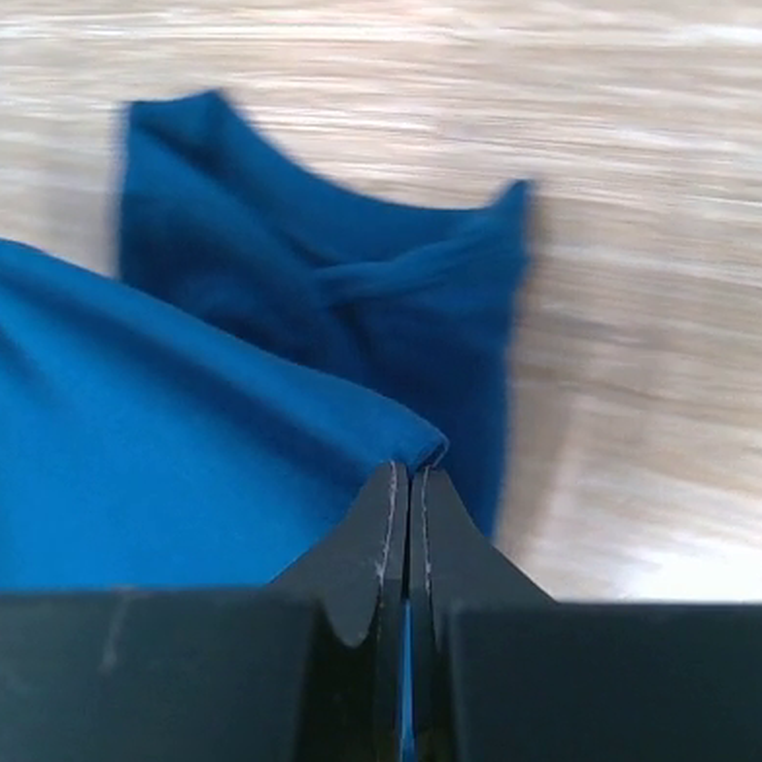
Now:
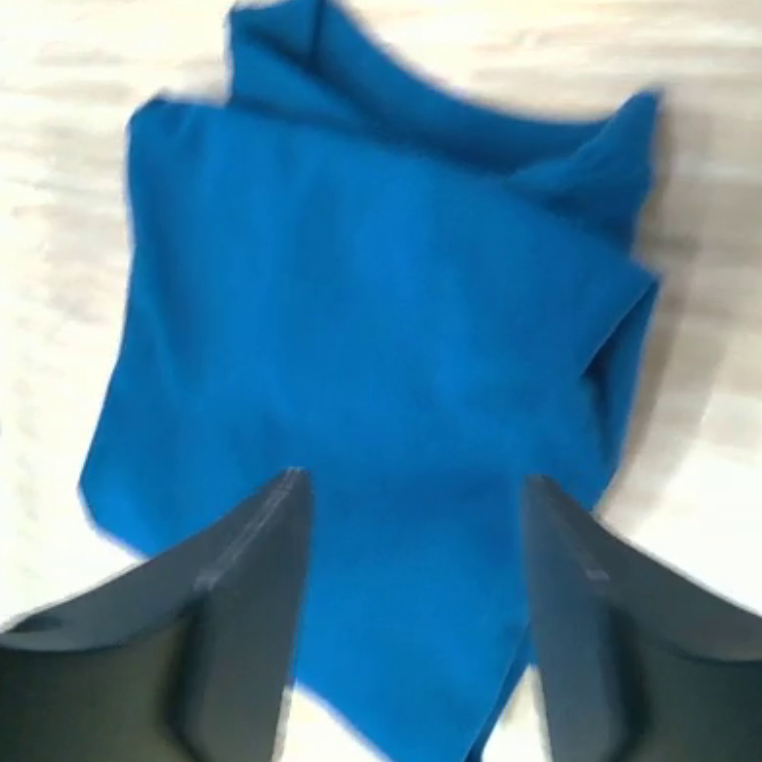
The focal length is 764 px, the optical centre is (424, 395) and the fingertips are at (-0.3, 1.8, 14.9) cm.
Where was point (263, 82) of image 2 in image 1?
[156, 173]
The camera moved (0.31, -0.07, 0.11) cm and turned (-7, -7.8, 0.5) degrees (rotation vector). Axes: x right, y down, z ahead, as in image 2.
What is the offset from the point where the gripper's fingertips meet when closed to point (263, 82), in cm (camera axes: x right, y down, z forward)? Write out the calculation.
Same point in image 1: (156, 173)
Lens distortion: small
Without the rotation = (156, 173) rotated by (7, 7.8, -0.5) degrees = (257, 80)
Parallax in x = 257 - 263 = -6 px, too small to triangulate
Depth ≈ 27.1 cm
Right of the camera = (x - centre x) * depth / focal length = (263 - 424) * 27.1 / 764 = -5.7 cm
Down from the camera = (y - centre y) * depth / focal length = (82 - 395) * 27.1 / 764 = -11.1 cm
From the fingertips = (right, down, depth) - fingertips = (-5.7, -11.1, 27.1) - (-0.3, 1.8, 14.9) = (-5.4, -12.9, 12.2) cm
Between the fingers? no
